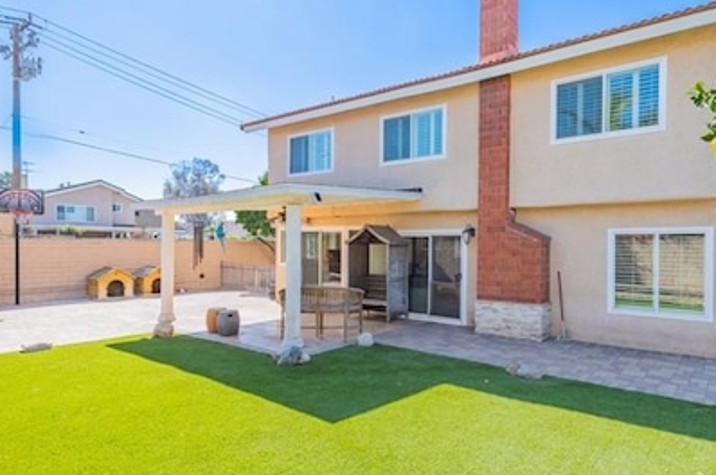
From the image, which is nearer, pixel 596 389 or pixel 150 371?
pixel 596 389

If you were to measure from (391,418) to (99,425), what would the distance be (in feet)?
11.3

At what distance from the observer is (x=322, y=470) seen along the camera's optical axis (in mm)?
4563

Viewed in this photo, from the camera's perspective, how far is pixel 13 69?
2253 centimetres

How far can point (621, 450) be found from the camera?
4.74 metres

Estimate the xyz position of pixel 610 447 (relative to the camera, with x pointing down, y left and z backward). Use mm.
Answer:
(2248, -2720, -4845)

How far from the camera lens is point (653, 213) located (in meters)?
9.04

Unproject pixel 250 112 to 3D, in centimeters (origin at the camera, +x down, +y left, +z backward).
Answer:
(-752, 628, -3033)

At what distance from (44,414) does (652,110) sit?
10862 millimetres

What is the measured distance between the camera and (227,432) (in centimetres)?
558

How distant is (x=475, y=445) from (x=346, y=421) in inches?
62.9

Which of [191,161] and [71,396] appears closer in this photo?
[71,396]

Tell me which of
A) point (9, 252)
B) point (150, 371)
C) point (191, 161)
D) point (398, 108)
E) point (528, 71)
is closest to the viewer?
point (150, 371)

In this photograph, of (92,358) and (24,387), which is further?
(92,358)

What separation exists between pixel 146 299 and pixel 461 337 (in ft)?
41.1

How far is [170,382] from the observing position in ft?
25.2

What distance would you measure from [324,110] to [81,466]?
37.0 ft

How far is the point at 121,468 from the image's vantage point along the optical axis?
15.7 ft

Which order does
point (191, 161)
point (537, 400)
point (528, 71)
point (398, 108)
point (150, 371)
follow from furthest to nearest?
point (191, 161)
point (398, 108)
point (528, 71)
point (150, 371)
point (537, 400)

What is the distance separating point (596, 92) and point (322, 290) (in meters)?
7.14

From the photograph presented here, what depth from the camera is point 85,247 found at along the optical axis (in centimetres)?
1898

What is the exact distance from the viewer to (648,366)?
798cm

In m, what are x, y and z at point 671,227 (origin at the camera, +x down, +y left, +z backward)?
(-0.19, -6.11, -8.80)
